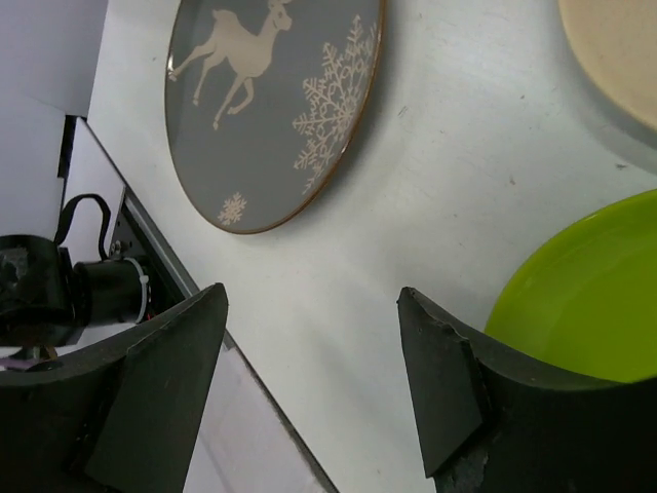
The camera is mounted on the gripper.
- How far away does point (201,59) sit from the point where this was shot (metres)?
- Approx. 0.313 m.
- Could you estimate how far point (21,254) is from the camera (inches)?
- Approx. 12.1 in.
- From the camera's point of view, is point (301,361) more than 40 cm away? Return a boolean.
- False
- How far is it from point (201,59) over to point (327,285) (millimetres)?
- Approx. 210 mm.
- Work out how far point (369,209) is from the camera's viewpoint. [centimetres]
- Approx. 21.9 cm.
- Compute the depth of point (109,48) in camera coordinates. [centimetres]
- Approx. 47.7 cm.
